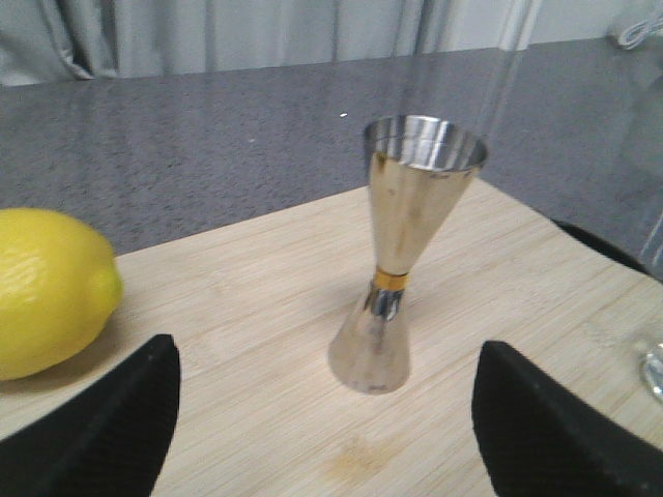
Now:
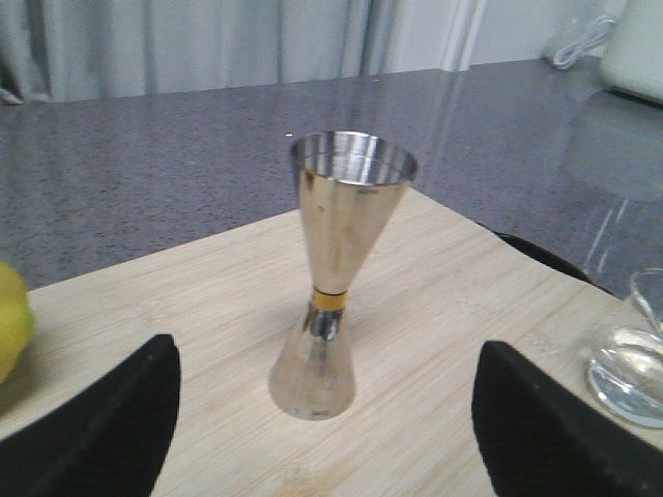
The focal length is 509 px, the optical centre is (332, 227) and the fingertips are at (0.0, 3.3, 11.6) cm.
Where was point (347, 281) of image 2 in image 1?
[410, 263]
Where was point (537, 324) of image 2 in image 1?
[592, 315]
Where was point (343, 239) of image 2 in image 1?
[409, 222]
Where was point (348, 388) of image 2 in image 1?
[404, 366]
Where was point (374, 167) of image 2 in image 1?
[443, 152]
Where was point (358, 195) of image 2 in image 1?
[429, 179]
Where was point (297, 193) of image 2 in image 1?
[368, 175]
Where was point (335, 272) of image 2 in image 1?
[398, 254]
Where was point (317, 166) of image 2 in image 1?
[388, 149]
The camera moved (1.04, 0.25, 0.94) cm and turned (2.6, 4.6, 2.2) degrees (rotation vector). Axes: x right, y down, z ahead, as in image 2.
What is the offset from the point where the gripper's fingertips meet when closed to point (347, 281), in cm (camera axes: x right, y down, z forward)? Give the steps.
Match in image 1: (410, 263)
Lens distortion: small
Without the rotation = (410, 263) rotated by (-2.6, -4.6, -2.2) degrees = (371, 284)
Parallax in x = 371 - 347 = 24 px
Pixels from centre = 371 - 332 = 39 px
Depth = (focal length * move right - pixels from centre * move ahead) / parallax = (509 * 1.04 - 39 * 0.94) / 24 = (529.36 - 36.66) / 24 = 492.7 / 24 = 20.5 cm
Right of the camera = (x - centre x) * depth / focal length = (347 - 332) * 20.5 / 509 = 0.6 cm
Down from the camera = (y - centre y) * depth / focal length = (281 - 227) * 20.5 / 509 = 2.2 cm
From the fingertips = (right, down, depth) - fingertips = (0.6, 2.2, 20.5) - (0.0, 3.3, 11.6) = (0.6, -1.1, 8.9) cm
Between the fingers? no
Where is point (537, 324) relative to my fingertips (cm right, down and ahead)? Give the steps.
Match in image 1: (592, 315)
Lens distortion: small, but there's too little parallax to triangulate reliably
Depth by eye: about 29.8 cm
Right of the camera = (x - centre x) * depth / focal length = (537 - 332) * 29.8 / 509 = 12.0 cm
Down from the camera = (y - centre y) * depth / focal length = (324 - 227) * 29.8 / 509 = 5.7 cm
From the fingertips = (right, down, depth) - fingertips = (12.0, 5.7, 29.8) - (0.0, 3.3, 11.6) = (12.0, 2.4, 18.2) cm
Between the fingers? no
